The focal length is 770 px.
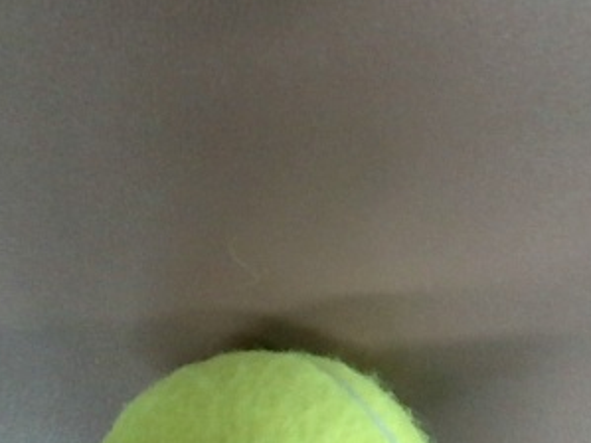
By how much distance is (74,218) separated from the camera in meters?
0.139

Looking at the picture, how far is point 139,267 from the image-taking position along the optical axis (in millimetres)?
144

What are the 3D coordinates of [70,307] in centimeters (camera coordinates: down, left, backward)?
(1.7, 4.4, -14.9)

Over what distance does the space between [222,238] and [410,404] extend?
54mm

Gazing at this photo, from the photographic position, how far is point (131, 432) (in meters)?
0.125

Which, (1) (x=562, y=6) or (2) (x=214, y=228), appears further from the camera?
(2) (x=214, y=228)

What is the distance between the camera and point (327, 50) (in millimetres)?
121

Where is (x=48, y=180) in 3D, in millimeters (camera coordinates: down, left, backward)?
(-7, 43, -135)

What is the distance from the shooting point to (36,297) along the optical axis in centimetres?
14.9

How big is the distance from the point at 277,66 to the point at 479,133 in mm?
35

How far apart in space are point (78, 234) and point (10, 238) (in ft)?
0.042

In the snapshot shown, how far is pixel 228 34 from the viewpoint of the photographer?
12.1 centimetres

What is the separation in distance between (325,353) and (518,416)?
4.4 cm

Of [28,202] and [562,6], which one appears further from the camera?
[28,202]

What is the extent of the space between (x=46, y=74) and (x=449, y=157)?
0.223 feet

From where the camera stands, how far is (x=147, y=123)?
0.129m

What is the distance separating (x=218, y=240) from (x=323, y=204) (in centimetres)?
2.0

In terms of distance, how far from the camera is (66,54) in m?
0.124

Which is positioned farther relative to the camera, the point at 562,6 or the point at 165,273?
the point at 165,273

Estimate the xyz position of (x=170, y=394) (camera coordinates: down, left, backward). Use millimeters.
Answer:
(29, 21, -128)

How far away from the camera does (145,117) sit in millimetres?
129
